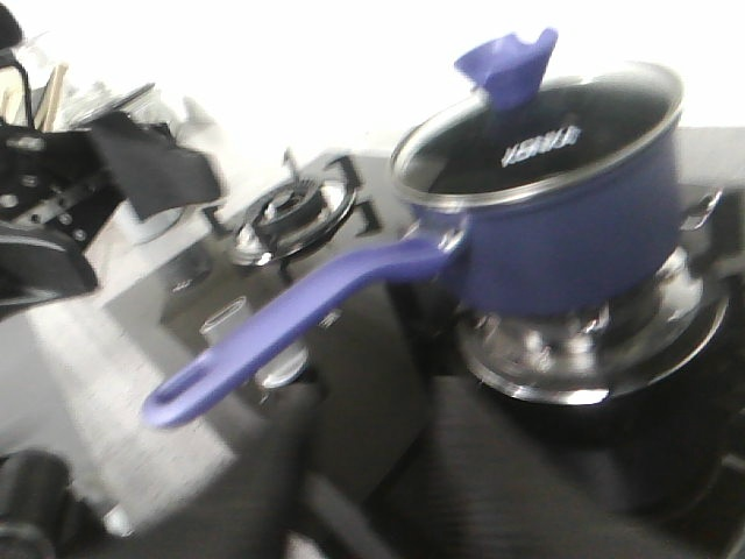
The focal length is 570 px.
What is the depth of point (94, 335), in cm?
71.8
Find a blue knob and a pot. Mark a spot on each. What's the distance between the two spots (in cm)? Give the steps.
Blue knob: at (509, 64), depth ≈ 27.3 cm
Pot: at (570, 223), depth ≈ 26.6 cm
Offset across the image ≈ 8.1 cm
Depth offset = 27.3 − 26.6 = 0.7 cm
Total distance = √(offset across the image² + depth offset²) = √(8.1² + 0.7²) = 8.1 cm
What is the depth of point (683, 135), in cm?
54.7
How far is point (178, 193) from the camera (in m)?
0.278
